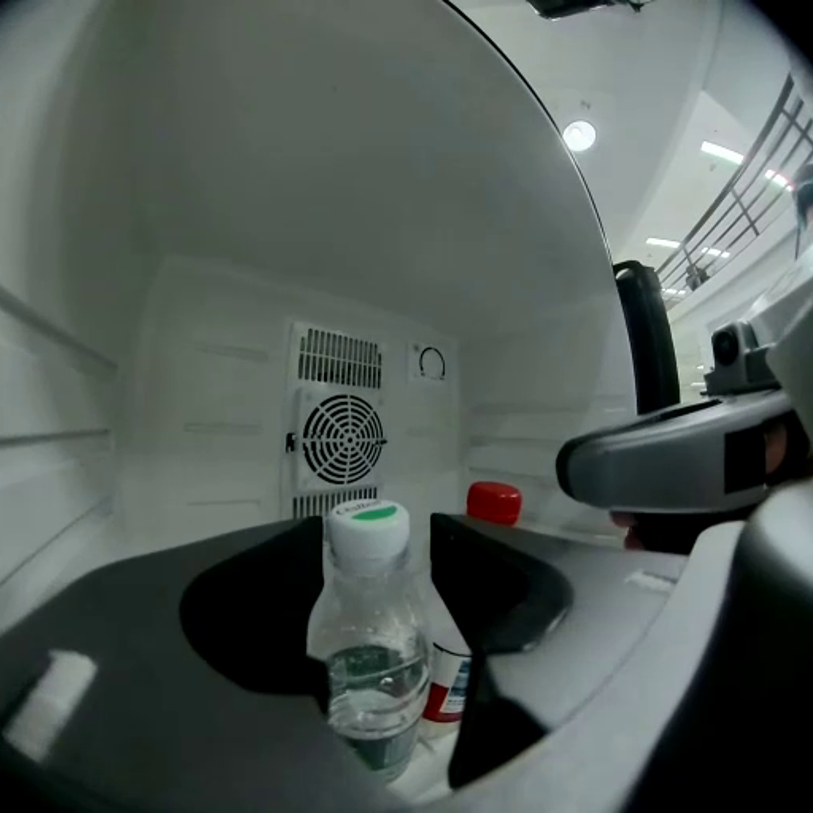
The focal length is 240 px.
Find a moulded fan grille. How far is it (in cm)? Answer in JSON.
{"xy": [343, 359], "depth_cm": 21.4}
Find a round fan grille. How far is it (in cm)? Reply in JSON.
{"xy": [343, 432], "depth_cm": 20.1}
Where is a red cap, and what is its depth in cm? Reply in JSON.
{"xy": [491, 500], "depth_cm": 12.2}
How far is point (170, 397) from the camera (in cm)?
13.7
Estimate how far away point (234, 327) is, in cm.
16.3
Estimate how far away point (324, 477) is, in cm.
19.3
